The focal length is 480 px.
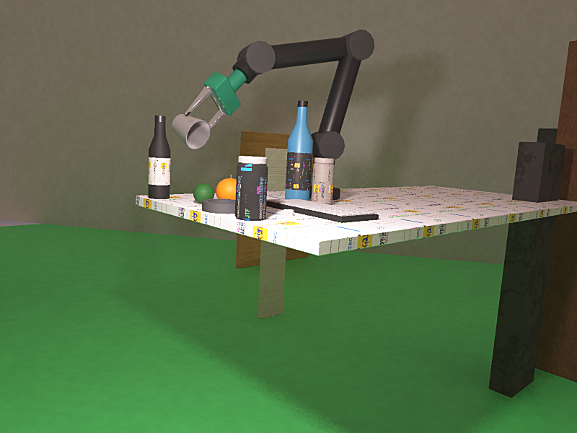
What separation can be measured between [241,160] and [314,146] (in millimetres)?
569

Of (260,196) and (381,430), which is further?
(381,430)

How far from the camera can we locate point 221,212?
1.137m

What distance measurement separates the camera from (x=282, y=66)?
1.505 meters

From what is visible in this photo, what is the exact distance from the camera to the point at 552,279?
2.237 meters

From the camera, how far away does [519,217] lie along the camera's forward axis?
1.525 meters

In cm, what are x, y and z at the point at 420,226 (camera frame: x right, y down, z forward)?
(30.7, 2.4, 111.7)

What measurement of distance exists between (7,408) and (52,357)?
416 mm

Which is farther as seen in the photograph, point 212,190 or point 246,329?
point 246,329

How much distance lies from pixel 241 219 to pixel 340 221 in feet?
0.745

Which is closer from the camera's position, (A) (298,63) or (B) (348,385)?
(A) (298,63)

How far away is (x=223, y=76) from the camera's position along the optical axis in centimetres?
140.0

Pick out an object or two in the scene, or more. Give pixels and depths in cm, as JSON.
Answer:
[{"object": "keyboard", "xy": [322, 211], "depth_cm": 115.9}, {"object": "jar", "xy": [322, 180], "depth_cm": 140.1}, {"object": "bottle", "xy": [159, 162], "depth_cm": 133.1}, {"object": "ball", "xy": [203, 193], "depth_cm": 126.1}]

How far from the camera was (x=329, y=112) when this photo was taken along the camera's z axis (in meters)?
1.562

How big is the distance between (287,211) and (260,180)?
14.3 cm

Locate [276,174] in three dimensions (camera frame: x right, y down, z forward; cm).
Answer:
(-6.6, -23.6, 267.3)

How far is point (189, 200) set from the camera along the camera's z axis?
136.1 centimetres

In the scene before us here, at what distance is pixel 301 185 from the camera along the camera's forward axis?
4.652 feet
